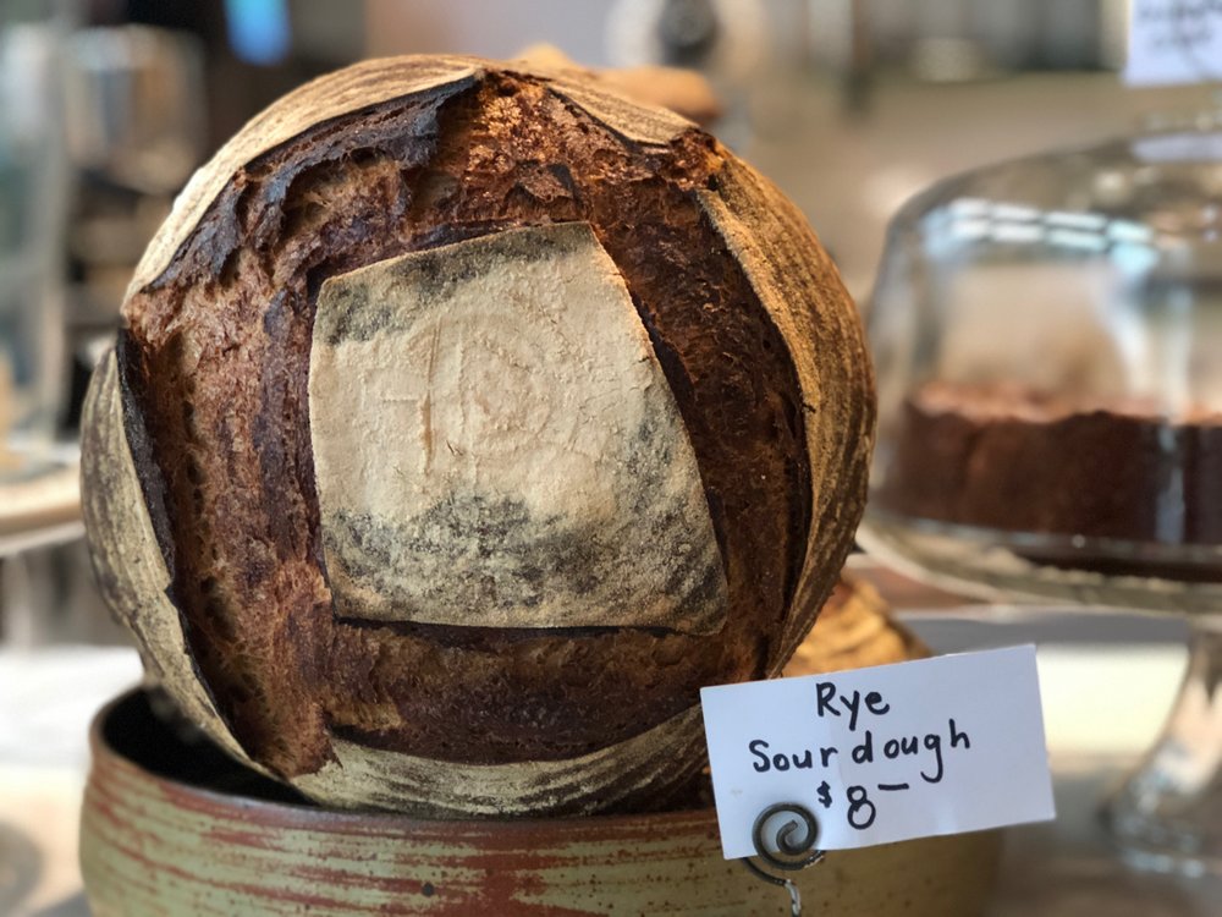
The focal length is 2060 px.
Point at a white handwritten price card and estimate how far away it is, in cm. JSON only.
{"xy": [884, 748], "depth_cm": 55.6}
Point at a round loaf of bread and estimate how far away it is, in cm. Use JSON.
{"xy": [474, 443], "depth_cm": 55.3}
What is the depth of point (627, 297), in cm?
56.3
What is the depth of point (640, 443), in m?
0.556
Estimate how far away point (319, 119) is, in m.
0.598
